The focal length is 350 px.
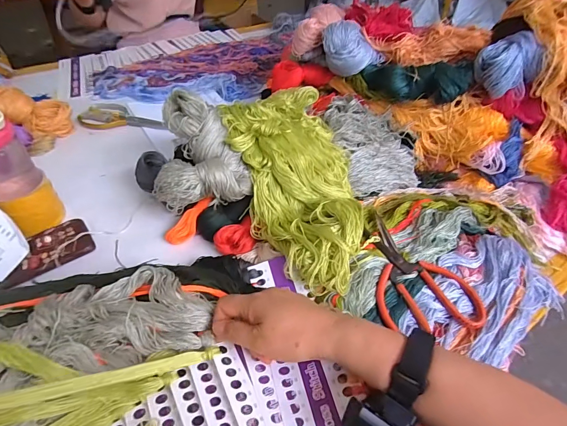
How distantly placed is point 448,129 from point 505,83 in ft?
0.36

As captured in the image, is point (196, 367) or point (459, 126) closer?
point (196, 367)

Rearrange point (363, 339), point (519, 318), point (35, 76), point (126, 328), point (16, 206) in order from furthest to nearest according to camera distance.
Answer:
point (35, 76)
point (16, 206)
point (519, 318)
point (126, 328)
point (363, 339)

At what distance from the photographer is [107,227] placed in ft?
1.88

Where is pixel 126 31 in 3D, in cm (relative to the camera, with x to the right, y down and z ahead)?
(-51.8, -59.9, 116.3)

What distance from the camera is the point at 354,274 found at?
1.437 feet

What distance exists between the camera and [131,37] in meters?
1.19

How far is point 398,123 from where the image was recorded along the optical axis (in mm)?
671

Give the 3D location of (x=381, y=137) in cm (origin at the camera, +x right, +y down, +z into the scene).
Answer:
(18.0, -13.9, 64.4)

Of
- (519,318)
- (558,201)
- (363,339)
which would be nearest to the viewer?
(363,339)

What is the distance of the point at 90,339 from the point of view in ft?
1.19

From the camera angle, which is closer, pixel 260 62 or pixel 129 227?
pixel 129 227

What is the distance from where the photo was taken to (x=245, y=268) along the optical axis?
474 mm

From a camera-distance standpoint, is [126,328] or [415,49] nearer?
[126,328]

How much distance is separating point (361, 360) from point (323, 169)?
0.29m

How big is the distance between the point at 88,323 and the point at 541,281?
596 mm

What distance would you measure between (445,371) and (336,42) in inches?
23.16

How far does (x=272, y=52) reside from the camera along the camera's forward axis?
106.6 centimetres

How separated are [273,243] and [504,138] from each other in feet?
1.49

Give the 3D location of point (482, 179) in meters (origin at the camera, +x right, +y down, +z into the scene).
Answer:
(0.353, -0.060, 0.623)

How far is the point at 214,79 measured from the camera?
0.91m

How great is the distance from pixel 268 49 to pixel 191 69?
256 millimetres

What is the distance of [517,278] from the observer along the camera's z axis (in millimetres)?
450
